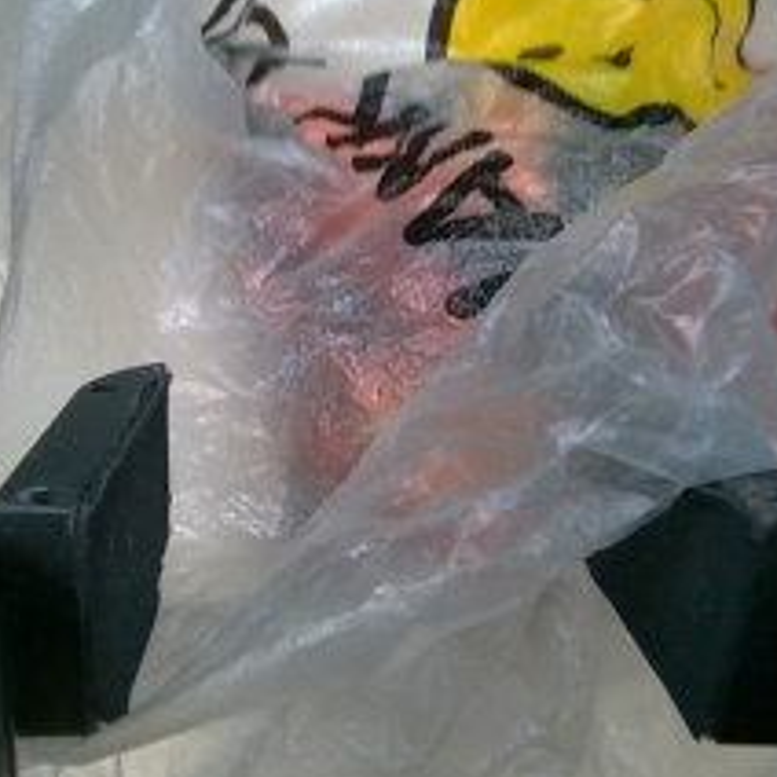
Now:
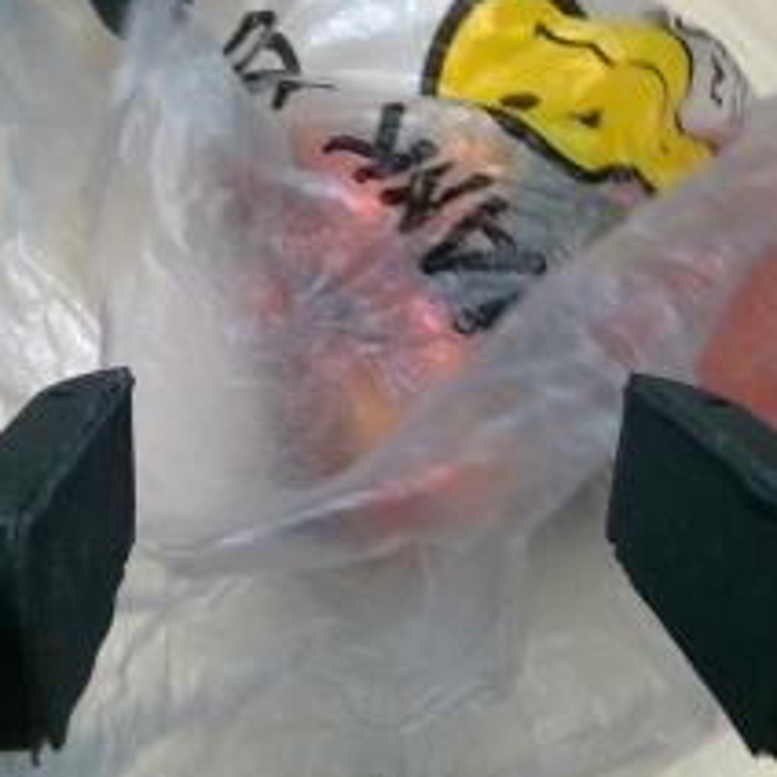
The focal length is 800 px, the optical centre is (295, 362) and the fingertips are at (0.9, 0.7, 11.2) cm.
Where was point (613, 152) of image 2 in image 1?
[648, 91]
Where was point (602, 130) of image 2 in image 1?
[634, 68]
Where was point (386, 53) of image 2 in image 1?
[385, 18]
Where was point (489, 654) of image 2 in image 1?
[545, 694]
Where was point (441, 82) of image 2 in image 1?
[450, 45]
